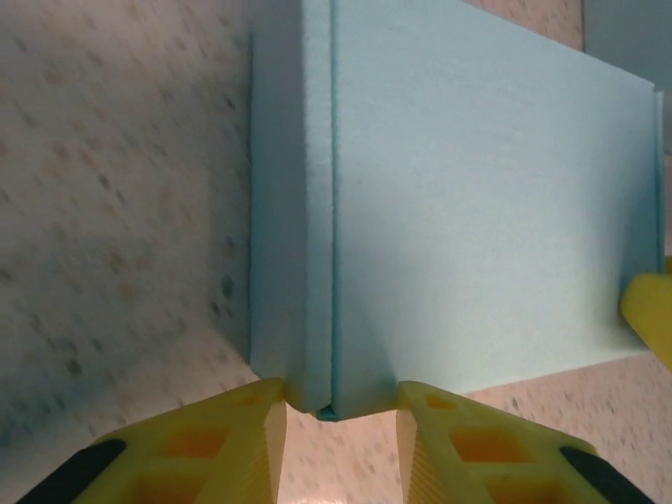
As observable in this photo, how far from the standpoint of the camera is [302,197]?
0.285 feet

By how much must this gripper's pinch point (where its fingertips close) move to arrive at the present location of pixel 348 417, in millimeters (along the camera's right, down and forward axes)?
(1, 1, -5)

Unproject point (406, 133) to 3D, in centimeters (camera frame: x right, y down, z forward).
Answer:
(1.7, -2.8, 9.7)

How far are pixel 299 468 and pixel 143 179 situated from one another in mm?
97

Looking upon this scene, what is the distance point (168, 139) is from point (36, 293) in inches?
1.96

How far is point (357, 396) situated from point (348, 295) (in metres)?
0.022

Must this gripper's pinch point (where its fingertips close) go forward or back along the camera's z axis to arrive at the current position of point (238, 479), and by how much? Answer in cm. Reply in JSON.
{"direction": "back", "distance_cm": 3.7}

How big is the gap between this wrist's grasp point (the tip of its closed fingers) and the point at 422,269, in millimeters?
36

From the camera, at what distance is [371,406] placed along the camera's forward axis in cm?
9.0

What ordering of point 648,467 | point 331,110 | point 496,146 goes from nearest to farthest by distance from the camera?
point 331,110, point 496,146, point 648,467

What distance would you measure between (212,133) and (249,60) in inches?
1.04

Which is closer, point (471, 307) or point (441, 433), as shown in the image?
point (441, 433)

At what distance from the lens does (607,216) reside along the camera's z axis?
0.457 ft

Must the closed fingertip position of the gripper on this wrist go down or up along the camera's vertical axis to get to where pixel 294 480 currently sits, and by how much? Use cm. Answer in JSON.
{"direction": "down", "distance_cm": 3.6}

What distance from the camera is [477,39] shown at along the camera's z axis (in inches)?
4.32

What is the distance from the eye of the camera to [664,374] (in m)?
0.247

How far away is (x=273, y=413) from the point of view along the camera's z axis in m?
0.078

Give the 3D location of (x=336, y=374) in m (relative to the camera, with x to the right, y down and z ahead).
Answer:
(0.000, 0.026, 0.087)

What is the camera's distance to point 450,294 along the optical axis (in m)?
0.102

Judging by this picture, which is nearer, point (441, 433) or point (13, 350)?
point (441, 433)

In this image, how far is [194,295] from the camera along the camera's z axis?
112mm

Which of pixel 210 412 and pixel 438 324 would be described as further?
pixel 438 324

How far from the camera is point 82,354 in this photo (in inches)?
3.87

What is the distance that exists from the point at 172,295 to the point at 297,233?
4.4 cm

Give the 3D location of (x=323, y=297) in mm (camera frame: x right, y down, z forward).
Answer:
(-3, 10, 86)

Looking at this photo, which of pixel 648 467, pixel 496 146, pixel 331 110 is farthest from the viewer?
pixel 648 467

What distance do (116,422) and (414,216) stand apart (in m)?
0.090
